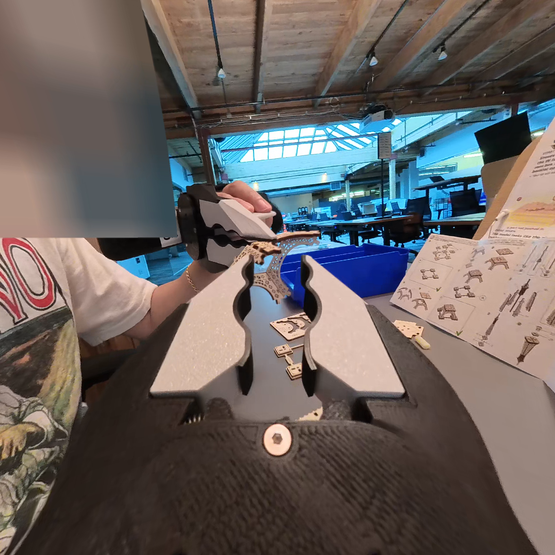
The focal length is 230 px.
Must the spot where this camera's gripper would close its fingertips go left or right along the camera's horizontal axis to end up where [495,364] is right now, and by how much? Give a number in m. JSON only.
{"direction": "right", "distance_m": 0.269}

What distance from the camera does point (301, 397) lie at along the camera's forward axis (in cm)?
27.8

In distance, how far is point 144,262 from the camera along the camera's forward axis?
488.1 cm

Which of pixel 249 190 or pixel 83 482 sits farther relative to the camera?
pixel 249 190

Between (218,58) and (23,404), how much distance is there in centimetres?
462.8

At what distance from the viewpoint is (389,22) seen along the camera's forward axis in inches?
130.64

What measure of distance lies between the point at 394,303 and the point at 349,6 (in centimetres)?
436.5

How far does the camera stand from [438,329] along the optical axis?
1.255ft

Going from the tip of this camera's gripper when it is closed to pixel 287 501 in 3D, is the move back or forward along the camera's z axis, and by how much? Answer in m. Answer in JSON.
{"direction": "back", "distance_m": 0.111}

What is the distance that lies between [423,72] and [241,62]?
3660mm

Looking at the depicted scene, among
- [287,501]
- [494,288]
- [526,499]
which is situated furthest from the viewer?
[494,288]

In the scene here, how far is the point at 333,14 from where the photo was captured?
307.3 cm

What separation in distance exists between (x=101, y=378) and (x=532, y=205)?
77.5cm

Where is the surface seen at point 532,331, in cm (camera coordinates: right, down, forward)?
(29.8, 6.3, 27.2)

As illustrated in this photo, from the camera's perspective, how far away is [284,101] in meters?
4.439

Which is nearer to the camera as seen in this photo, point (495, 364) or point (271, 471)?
point (271, 471)

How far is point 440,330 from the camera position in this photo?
14.92 inches

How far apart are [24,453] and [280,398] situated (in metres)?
0.260

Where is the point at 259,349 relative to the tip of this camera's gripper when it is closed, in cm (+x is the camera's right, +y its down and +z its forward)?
(-3.1, 13.6, 24.3)

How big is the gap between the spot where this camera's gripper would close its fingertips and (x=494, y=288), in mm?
359

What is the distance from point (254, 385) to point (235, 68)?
5068 millimetres

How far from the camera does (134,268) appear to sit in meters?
4.508

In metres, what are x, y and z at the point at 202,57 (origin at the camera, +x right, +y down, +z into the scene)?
(-1.138, -3.317, 3.518)

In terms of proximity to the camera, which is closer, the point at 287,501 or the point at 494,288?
the point at 287,501

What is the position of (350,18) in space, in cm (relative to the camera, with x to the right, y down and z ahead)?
(97.9, -347.1, 312.2)

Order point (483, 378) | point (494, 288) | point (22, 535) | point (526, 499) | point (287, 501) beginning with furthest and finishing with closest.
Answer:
point (494, 288)
point (483, 378)
point (22, 535)
point (526, 499)
point (287, 501)

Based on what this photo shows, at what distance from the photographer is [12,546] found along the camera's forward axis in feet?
0.587
